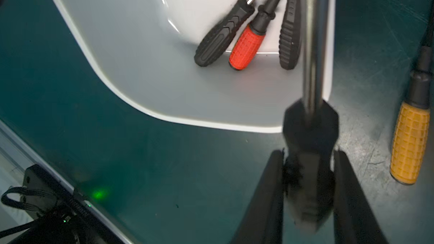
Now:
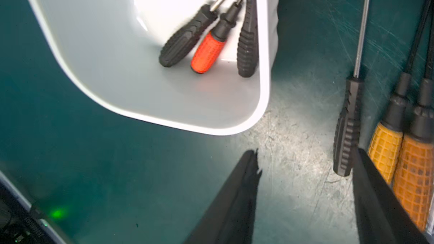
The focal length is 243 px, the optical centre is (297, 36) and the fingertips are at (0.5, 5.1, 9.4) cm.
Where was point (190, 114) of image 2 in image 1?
[229, 112]
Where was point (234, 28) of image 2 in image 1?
[274, 20]
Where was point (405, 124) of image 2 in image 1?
out of view
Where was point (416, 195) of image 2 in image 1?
out of view
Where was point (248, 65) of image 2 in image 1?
[292, 57]
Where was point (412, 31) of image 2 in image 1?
out of view
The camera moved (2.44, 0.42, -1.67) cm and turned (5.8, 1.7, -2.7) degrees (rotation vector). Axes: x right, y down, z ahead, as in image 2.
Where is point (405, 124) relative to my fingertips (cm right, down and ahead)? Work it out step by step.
Match in image 1: out of view, so can't triangulate
Depth ≈ 18.6 cm
Right of the camera ≈ 8.2 cm
Down from the camera ≈ 6.3 cm
Offset = (right, down, depth) - fingertips = (8.2, 6.3, 18.6) - (0.5, 5.1, 9.4) = (7.7, 1.2, 9.2) cm
If I closed now, would that point be between the fingertips? no
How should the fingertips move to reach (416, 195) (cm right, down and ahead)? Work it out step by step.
Match in image 1: out of view, so can't triangulate
Depth ≈ 17.0 cm
Right of the camera ≈ 8.3 cm
Down from the camera ≈ 10.4 cm
Offset = (right, down, depth) - fingertips = (8.3, 10.4, 17.0) - (0.5, 5.1, 9.4) = (7.8, 5.3, 7.6) cm
If I closed now, would that point be between the fingertips? no
